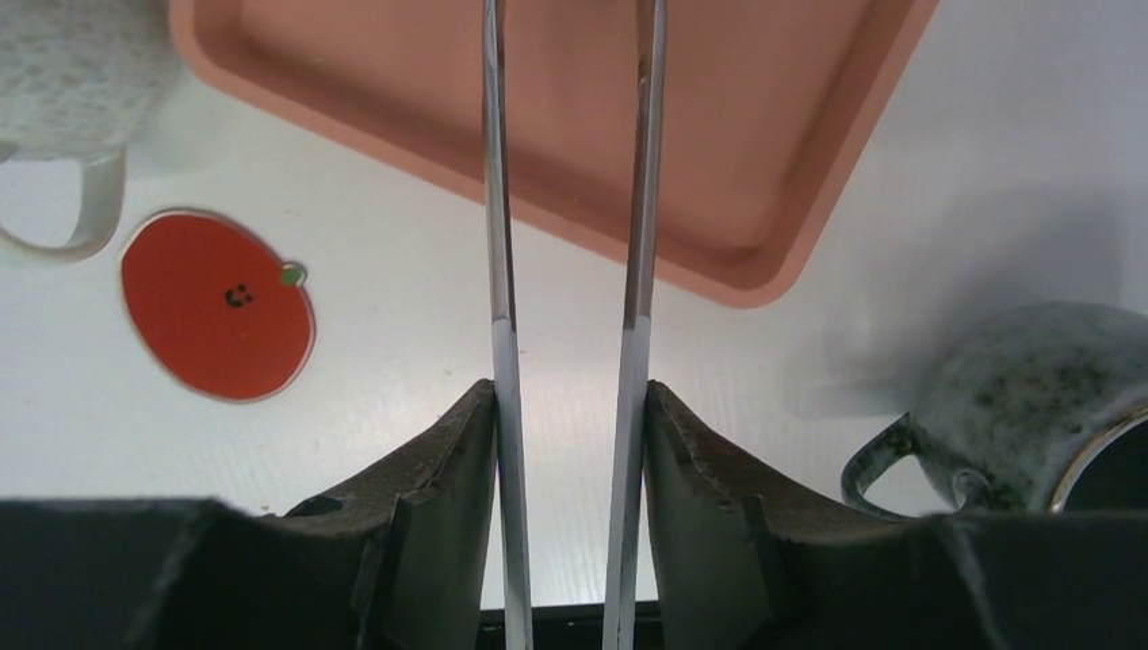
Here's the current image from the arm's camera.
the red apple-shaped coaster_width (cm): 8.7
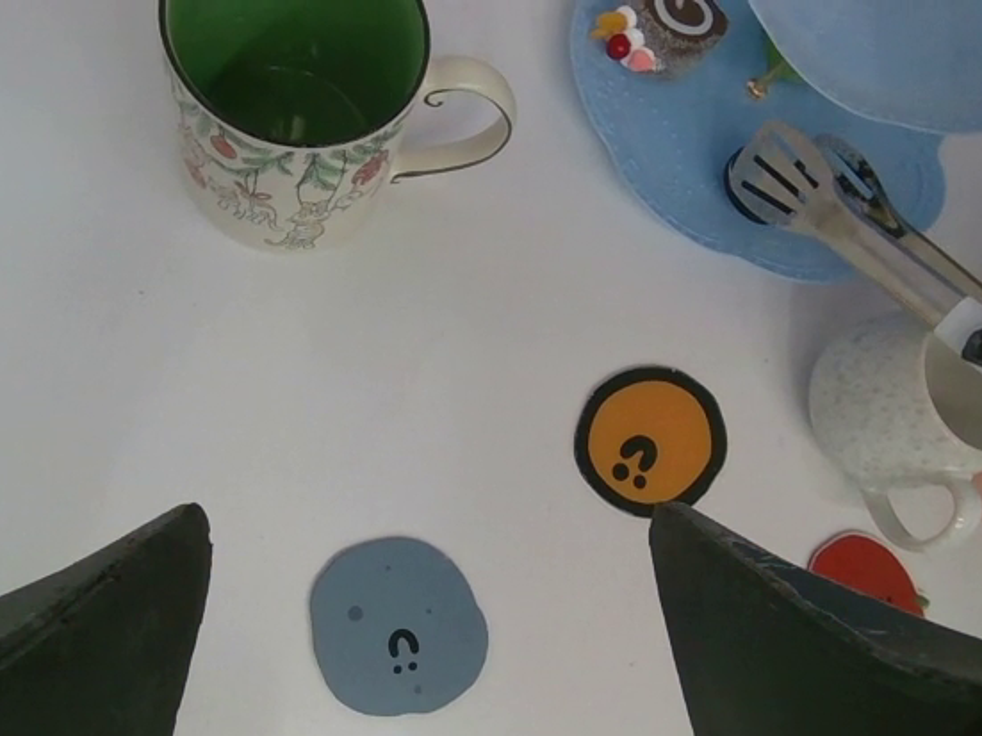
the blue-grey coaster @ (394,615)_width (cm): 8.4
